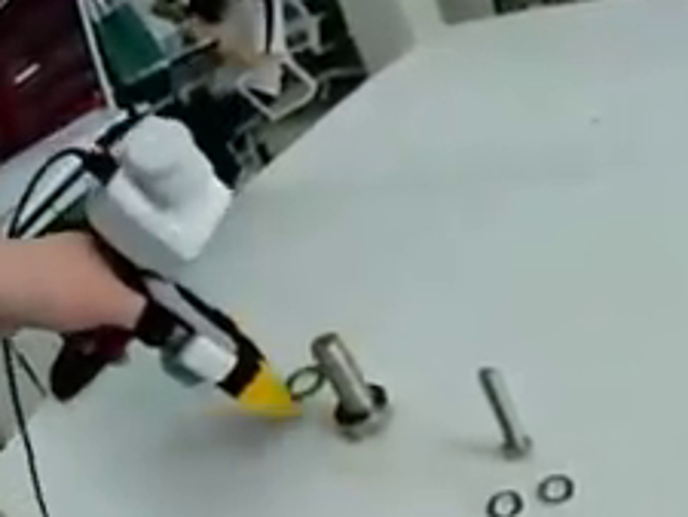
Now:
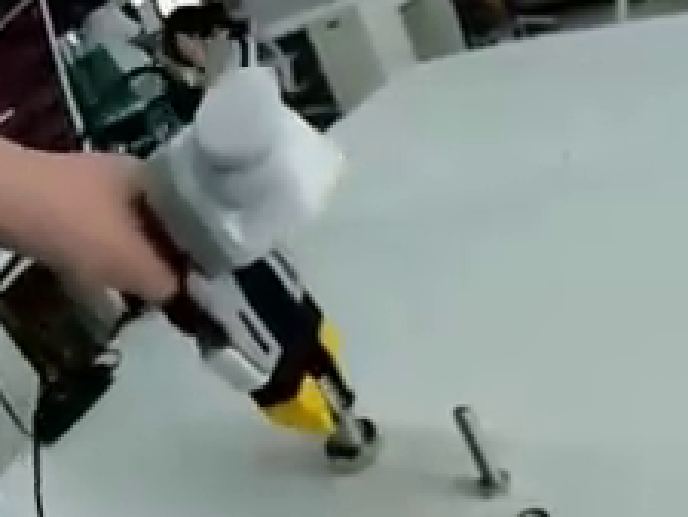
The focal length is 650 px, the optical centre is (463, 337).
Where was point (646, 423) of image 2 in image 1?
[669, 396]
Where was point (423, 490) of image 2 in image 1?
[444, 454]
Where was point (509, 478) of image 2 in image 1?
[532, 444]
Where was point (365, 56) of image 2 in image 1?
[393, 19]
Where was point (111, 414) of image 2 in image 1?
[130, 371]
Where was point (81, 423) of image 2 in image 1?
[99, 380]
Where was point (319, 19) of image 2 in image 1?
out of view
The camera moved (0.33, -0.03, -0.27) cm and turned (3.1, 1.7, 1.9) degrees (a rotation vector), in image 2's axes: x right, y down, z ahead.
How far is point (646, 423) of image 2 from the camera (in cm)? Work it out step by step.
Same point in image 1: (669, 396)
Lens distortion: too large to triangulate
Estimated depth ≈ 35.1 cm
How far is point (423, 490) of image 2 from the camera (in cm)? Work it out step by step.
Same point in image 1: (444, 454)
Lens distortion: small
Corrected for the turn = (444, 454) rotated by (-3.1, -1.7, -1.9) degrees = (429, 492)
Disparity in x = 429 − 423 = 6 px, too small to triangulate
Estimated depth ≈ 36.8 cm
